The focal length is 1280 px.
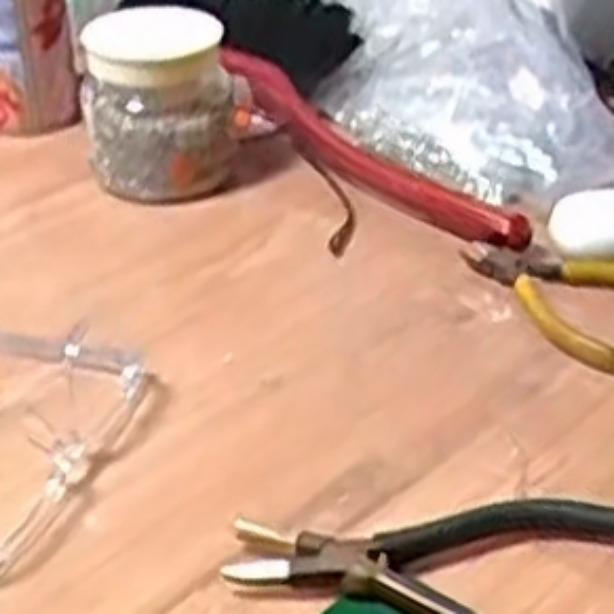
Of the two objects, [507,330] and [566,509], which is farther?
[507,330]

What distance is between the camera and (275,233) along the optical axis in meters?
0.703

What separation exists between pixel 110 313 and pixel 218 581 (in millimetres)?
217

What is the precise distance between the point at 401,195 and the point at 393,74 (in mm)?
106

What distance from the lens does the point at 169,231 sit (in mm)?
709

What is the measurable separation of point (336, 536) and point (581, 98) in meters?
0.318

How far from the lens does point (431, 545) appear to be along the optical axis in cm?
46.3

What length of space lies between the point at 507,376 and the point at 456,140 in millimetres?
196

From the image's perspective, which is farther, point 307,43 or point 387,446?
point 307,43

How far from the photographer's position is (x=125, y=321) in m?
0.635

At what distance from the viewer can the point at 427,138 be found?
72.4 centimetres

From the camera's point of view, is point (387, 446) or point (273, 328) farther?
point (273, 328)

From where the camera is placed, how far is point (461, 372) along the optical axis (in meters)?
0.565

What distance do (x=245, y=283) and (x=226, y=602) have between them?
0.773 feet

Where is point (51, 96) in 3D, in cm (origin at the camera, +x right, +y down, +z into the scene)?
(-15.4, -12.7, 80.5)

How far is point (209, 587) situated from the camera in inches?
18.12

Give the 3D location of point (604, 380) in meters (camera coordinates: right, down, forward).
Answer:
(0.131, 0.032, 0.561)

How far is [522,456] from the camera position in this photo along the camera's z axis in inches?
20.38

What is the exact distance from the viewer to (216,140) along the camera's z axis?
721mm

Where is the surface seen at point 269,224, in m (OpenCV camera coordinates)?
(-0.020, -0.045, 0.714)

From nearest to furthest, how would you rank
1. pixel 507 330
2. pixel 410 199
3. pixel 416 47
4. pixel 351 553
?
pixel 351 553, pixel 507 330, pixel 410 199, pixel 416 47

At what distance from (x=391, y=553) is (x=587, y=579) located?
0.071m

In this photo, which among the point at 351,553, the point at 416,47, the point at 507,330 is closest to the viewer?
the point at 351,553
